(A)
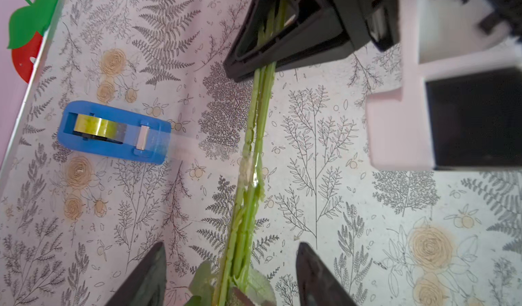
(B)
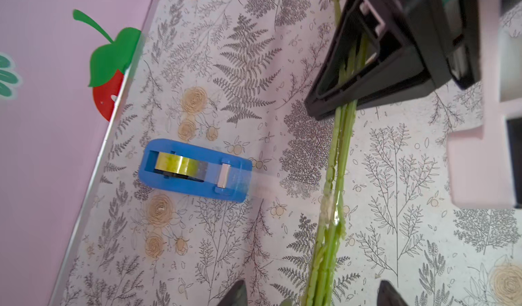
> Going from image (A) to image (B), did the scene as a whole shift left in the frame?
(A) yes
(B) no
B
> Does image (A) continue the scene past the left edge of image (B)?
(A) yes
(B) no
B
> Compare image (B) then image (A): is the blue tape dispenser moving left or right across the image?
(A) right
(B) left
B
